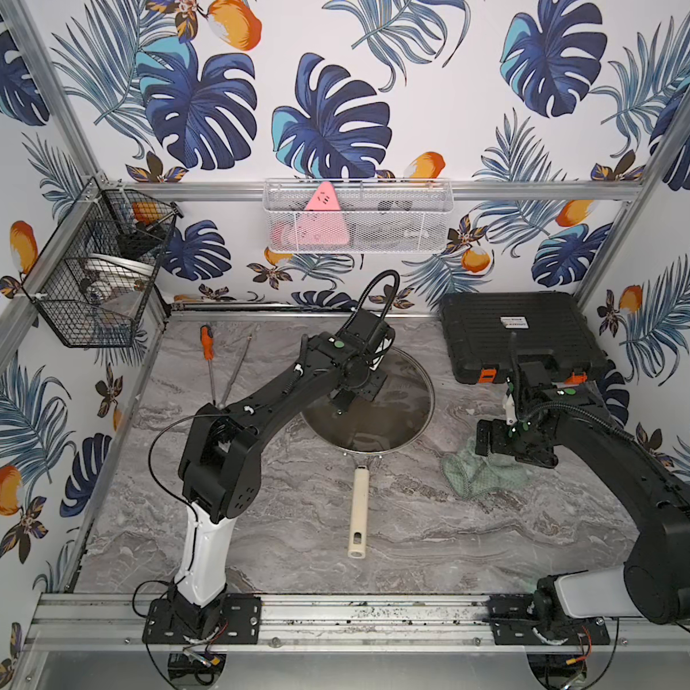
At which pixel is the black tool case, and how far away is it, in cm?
(528, 336), 111.4 cm
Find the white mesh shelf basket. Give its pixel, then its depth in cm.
(395, 213), 103.8 cm
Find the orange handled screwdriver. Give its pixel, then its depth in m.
(206, 337), 1.160 m
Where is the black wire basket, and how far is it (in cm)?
(103, 258), 80.1 cm
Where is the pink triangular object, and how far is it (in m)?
(322, 222), 0.881 m
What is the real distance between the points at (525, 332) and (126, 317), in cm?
93.4
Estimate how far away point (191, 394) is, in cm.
107.4
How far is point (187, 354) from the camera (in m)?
1.154
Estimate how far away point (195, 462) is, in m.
0.540
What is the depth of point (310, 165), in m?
0.918
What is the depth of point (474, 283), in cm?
118.6
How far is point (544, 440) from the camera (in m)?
0.694
